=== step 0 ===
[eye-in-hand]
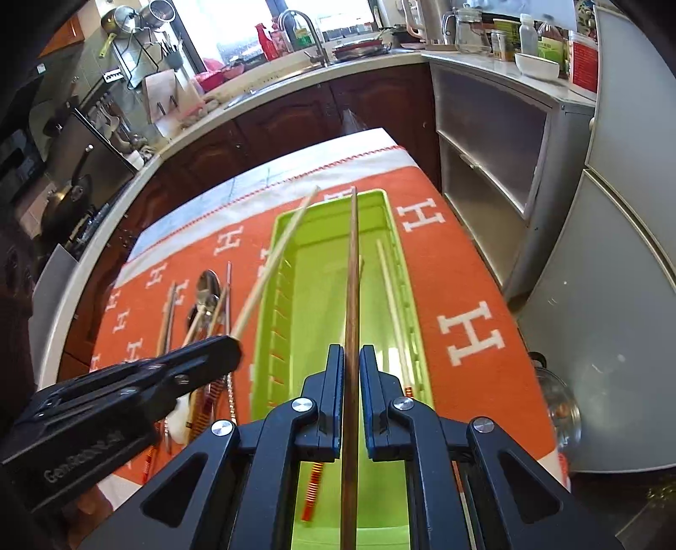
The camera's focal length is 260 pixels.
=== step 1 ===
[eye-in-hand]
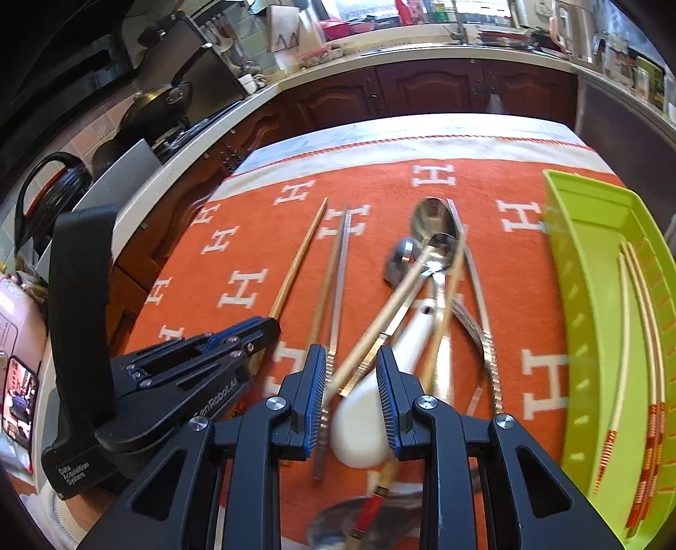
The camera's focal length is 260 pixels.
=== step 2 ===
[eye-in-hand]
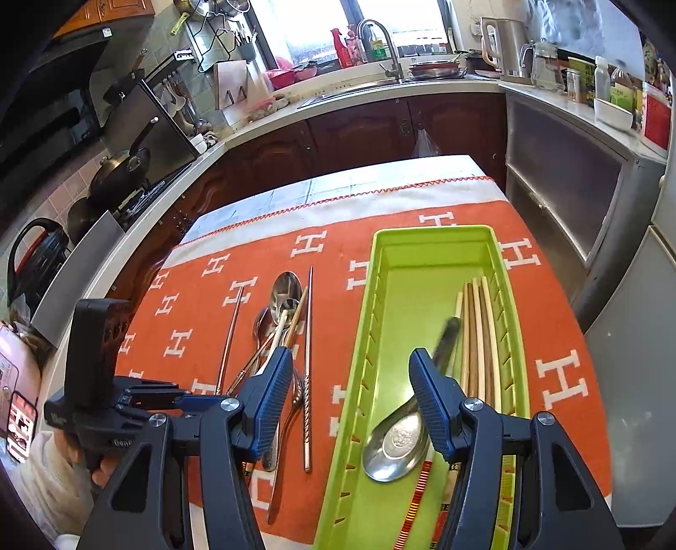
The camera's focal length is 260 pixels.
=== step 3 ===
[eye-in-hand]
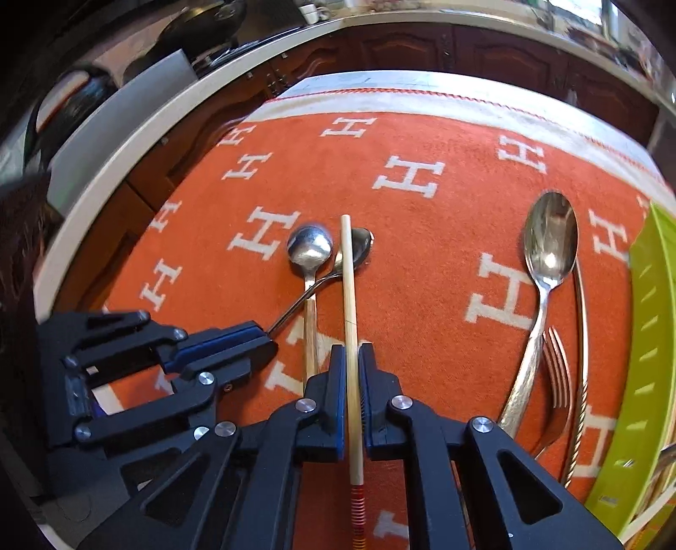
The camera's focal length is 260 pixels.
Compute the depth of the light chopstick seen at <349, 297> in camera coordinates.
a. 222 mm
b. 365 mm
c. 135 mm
c
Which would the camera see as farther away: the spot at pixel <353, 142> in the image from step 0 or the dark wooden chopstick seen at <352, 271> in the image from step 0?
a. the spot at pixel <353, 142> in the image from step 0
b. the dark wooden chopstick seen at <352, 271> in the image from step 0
a
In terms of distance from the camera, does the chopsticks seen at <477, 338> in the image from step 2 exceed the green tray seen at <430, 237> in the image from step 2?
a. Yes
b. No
b
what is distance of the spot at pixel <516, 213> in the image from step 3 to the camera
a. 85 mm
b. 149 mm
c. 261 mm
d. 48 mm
b
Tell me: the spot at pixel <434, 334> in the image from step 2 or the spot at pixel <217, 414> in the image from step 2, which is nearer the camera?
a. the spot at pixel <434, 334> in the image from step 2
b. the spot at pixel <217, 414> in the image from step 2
b
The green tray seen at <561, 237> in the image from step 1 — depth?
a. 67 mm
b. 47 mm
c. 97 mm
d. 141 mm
d
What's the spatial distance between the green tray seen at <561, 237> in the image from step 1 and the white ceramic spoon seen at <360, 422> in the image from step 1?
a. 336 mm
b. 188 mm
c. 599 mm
b
